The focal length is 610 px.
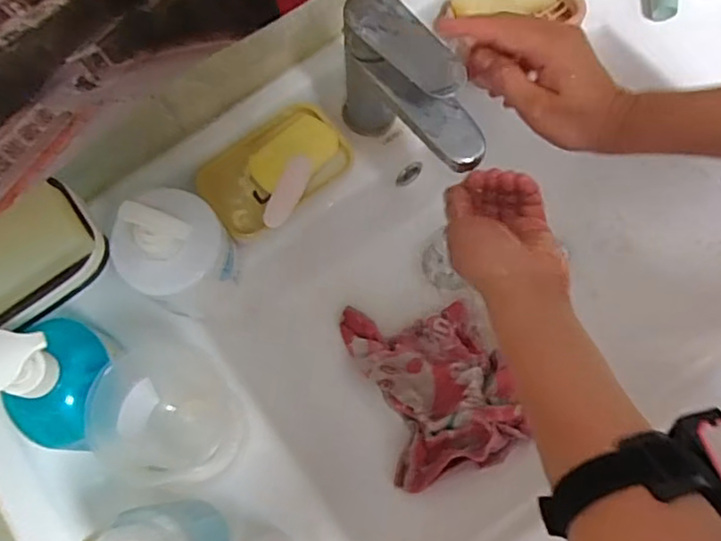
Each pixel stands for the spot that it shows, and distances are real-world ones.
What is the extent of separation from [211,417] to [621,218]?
461 mm

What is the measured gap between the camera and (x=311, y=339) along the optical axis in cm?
62.3

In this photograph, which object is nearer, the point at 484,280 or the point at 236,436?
the point at 484,280

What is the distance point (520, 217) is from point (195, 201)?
9.80 inches

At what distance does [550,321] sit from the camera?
0.392m

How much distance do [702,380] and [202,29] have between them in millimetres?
452

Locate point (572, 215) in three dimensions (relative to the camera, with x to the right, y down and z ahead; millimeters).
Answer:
(231, -60, 661)

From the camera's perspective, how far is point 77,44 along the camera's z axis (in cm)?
22.3

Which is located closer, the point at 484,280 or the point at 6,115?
the point at 6,115

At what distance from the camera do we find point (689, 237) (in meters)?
0.614

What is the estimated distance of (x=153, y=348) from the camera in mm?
513

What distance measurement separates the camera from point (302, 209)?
0.543m

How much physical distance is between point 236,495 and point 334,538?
0.276 feet

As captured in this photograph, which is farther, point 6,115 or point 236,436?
point 236,436

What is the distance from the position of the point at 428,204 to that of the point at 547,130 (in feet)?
0.774

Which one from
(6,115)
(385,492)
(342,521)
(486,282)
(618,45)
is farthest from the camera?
(618,45)

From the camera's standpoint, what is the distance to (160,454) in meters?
0.485

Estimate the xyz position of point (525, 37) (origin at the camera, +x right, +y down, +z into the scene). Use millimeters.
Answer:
(113, -160, 417)

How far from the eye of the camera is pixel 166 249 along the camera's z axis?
1.434 ft

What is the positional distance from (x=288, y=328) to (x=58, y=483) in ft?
0.788

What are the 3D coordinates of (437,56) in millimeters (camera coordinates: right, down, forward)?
(55, -152, 431)

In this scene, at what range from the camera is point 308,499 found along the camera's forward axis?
0.491 meters

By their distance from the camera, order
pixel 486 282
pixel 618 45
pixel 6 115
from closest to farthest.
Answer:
pixel 6 115 → pixel 486 282 → pixel 618 45
